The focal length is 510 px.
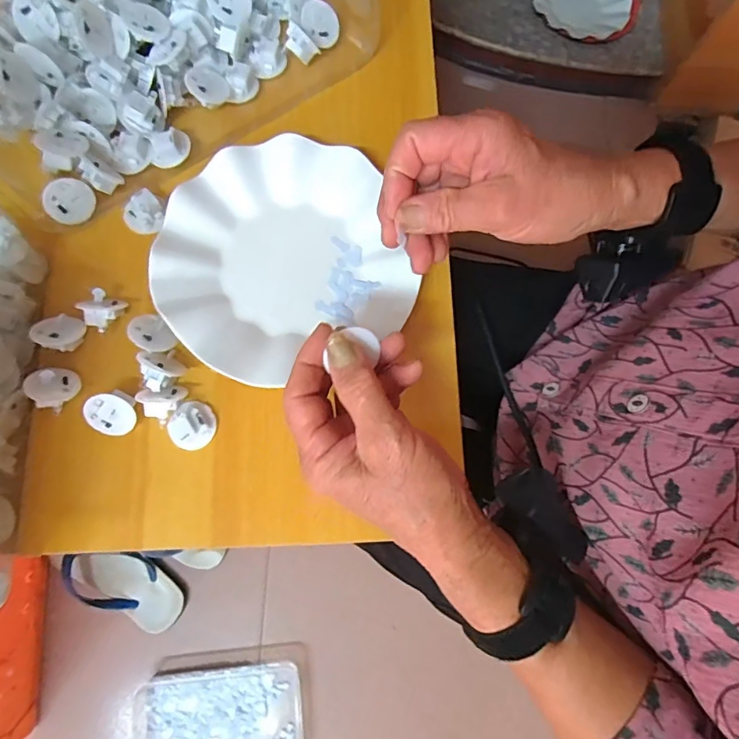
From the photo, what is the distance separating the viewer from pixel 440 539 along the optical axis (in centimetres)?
25.5

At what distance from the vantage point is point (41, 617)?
0.762m

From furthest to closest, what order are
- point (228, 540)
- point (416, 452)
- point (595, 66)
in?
point (595, 66) → point (228, 540) → point (416, 452)

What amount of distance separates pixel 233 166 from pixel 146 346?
0.147 metres

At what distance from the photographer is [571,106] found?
103.9 cm

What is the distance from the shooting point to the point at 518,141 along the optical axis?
0.860ft

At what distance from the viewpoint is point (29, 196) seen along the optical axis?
0.369m

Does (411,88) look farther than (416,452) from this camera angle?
Yes

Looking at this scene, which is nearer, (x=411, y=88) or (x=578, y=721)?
(x=578, y=721)

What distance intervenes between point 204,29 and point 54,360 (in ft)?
0.895

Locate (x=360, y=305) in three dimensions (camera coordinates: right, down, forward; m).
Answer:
(-0.006, -0.046, 0.366)

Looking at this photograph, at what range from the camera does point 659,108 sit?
3.342 ft

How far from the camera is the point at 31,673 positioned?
2.399 ft

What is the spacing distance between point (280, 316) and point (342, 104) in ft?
0.612

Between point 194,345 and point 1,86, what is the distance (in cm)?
22.6

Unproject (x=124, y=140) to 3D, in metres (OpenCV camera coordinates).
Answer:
(-0.182, -0.170, 0.375)

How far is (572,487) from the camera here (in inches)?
12.85

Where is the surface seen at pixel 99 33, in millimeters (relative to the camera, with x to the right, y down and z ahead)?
(-188, -234, 353)

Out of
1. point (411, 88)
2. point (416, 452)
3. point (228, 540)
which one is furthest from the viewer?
point (411, 88)

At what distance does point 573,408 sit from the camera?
0.345m

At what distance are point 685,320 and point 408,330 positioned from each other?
177 millimetres

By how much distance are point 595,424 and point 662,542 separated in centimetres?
8.9

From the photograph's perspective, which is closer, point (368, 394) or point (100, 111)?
point (368, 394)
